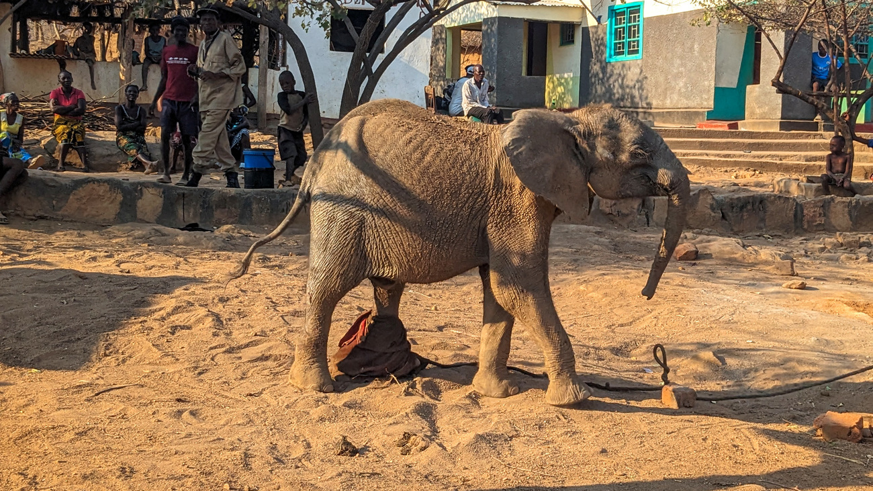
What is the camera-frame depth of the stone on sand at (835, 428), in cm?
462.1
